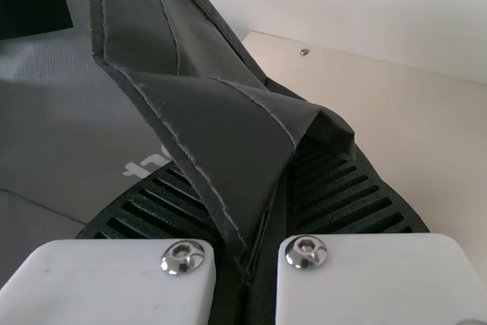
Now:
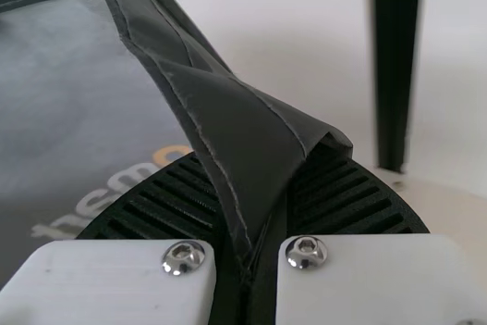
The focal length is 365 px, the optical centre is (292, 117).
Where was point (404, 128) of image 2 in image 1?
out of view
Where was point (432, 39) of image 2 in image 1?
out of view
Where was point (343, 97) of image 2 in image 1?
out of view
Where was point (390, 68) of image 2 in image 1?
out of view
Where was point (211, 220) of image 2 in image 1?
on the gripper
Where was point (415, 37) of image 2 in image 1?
out of view
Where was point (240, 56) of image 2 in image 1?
out of view
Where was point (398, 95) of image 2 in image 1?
out of view
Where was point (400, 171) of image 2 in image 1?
out of view
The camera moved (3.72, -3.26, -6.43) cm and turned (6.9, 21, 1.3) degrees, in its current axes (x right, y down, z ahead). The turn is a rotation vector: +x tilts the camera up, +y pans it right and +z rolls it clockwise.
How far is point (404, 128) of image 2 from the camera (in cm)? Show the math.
In image 1: out of view, so can't triangulate
Depth by eye ≈ 41.6 cm
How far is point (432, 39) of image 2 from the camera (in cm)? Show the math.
In image 1: out of view, so can't triangulate
Depth by eye ≈ 30.4 cm
